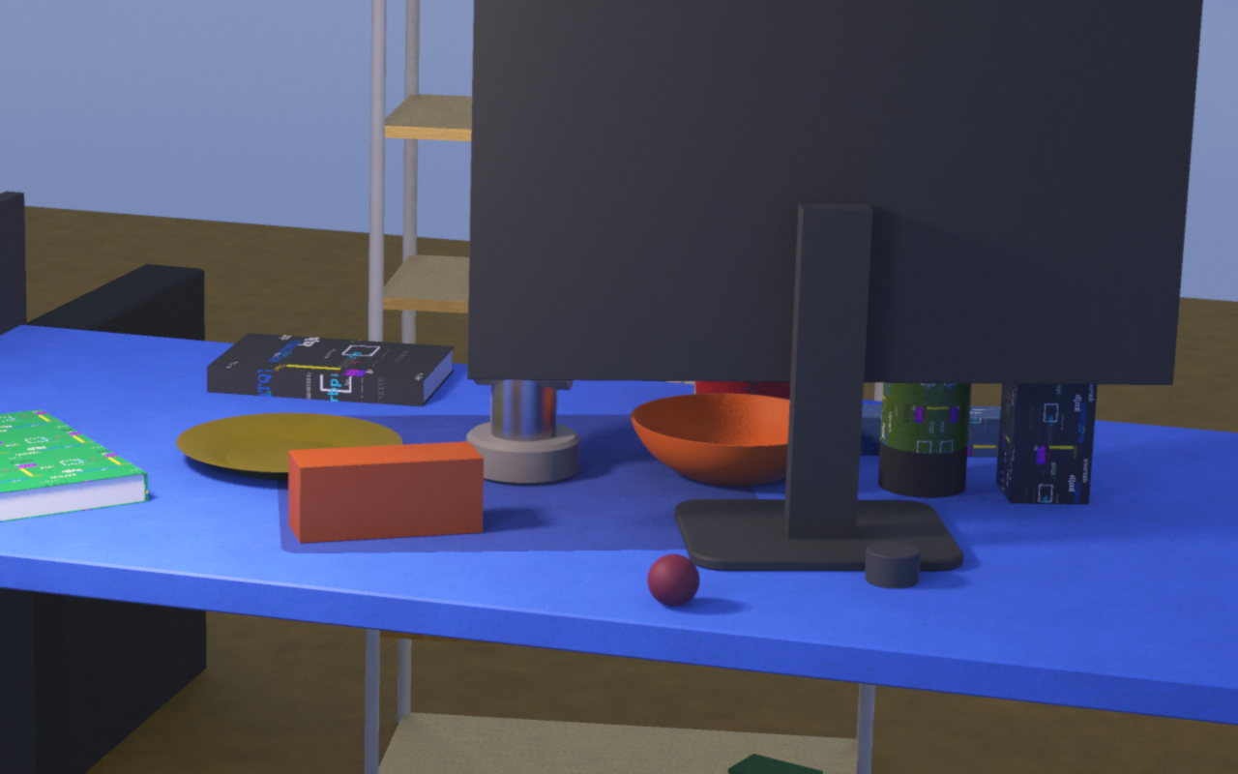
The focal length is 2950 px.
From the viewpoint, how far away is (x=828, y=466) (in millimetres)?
2360

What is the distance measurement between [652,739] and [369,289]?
0.773 metres

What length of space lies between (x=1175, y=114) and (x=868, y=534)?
0.416 m

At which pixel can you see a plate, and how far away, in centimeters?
(274, 438), 263.9 centimeters

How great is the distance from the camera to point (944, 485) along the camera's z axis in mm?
2537

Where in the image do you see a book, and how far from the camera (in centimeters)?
(331, 370), 280.8 centimeters

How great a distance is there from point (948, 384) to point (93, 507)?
28.61 inches

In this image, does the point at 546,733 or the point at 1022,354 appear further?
the point at 546,733

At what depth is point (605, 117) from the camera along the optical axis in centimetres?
230.1

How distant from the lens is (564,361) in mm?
2347

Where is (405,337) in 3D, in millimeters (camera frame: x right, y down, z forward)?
(-283, -66, 3907)

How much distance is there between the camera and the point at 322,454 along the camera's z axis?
7.792 feet

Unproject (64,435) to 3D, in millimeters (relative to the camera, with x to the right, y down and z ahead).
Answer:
(-481, 42, 2553)

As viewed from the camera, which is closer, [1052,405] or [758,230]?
[758,230]

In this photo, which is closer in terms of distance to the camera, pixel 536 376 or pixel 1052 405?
pixel 536 376

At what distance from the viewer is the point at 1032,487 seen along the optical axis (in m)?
2.524

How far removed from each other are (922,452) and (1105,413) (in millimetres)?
3362

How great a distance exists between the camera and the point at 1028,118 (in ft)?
7.645

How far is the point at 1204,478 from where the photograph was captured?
262.3 cm
